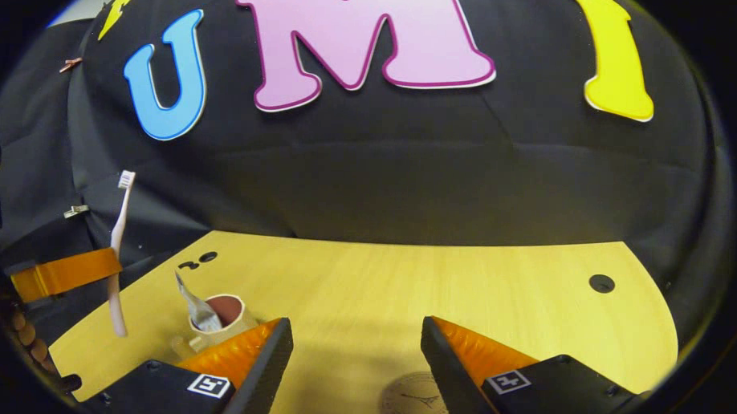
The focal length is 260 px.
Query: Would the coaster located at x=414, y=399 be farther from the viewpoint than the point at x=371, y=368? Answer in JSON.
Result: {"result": false}
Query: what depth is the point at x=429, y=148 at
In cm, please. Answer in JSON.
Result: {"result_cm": 37.0}
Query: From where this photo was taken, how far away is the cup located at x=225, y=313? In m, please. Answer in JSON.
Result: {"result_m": 0.271}
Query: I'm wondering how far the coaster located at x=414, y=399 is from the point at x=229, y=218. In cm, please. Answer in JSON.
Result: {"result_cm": 62.2}
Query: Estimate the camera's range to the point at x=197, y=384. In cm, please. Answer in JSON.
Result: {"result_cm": 5.4}
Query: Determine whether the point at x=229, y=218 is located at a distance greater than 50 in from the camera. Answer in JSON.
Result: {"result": false}
